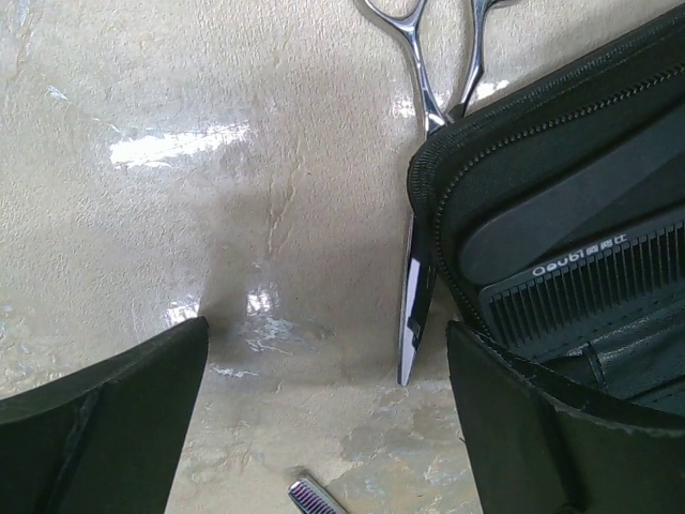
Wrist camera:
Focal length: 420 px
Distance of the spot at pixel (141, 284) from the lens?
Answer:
The camera is 14.6 cm from the spot at pixel (141, 284).
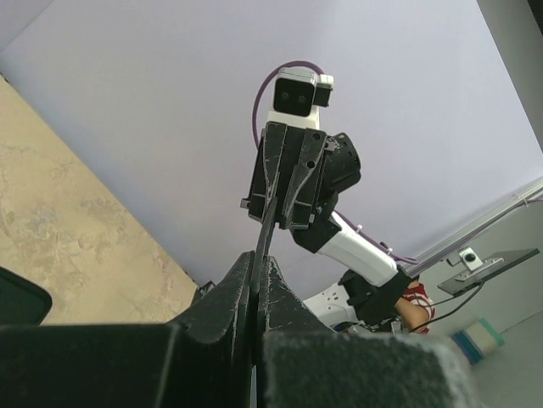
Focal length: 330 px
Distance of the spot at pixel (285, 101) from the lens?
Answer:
The camera is 35.7 cm from the spot at pixel (285, 101).
